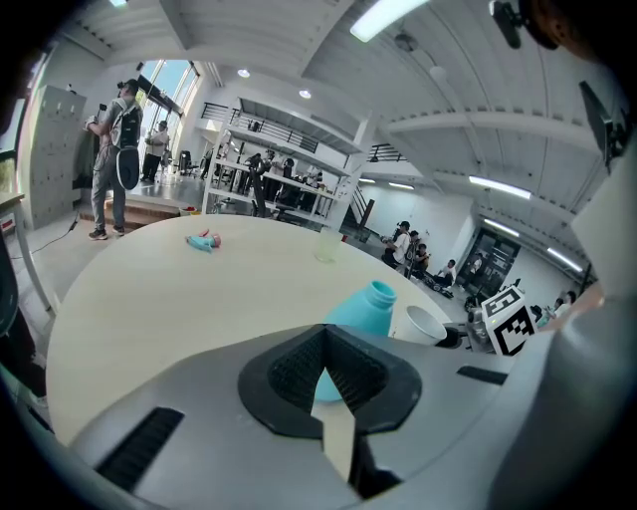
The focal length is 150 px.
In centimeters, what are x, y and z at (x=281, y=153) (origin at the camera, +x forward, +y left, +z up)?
(217.8, 68.4, 165.8)

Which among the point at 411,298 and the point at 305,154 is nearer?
the point at 411,298

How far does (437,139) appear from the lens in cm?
205.9

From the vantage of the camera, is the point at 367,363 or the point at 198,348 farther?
the point at 198,348

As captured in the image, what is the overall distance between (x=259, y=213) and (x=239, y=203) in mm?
1923

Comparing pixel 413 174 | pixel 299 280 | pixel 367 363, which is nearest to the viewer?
pixel 367 363

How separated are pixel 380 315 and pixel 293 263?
1.090ft

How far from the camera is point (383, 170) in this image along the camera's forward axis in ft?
15.63

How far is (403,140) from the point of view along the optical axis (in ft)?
8.52

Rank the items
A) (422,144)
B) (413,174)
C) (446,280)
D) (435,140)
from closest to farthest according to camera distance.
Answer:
(435,140), (422,144), (446,280), (413,174)

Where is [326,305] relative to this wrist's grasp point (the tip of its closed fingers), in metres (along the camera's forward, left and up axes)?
(0.190, -0.001, -0.053)

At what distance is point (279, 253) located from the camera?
17.39 inches

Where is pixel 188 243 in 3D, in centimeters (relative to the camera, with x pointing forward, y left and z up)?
(30.0, 33.2, 2.5)

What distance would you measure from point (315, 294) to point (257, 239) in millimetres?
289

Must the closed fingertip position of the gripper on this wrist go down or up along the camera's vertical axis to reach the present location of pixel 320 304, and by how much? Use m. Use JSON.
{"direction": "down", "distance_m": 0.050}

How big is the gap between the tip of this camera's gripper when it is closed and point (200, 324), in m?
0.18

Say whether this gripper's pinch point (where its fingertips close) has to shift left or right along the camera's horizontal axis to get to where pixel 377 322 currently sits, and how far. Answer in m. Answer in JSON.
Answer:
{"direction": "right", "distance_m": 0.036}

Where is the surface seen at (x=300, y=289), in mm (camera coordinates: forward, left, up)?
(318, 48, -77)

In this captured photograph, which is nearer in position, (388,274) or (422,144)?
(388,274)

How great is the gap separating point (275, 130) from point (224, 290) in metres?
8.38

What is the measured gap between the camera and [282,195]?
2629 millimetres

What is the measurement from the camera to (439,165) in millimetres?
2909

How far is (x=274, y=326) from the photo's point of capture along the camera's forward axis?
0.21 m

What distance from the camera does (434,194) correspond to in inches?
164.14

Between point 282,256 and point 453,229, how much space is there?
5.34 metres

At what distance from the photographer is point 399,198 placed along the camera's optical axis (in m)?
5.09

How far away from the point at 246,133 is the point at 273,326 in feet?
6.89
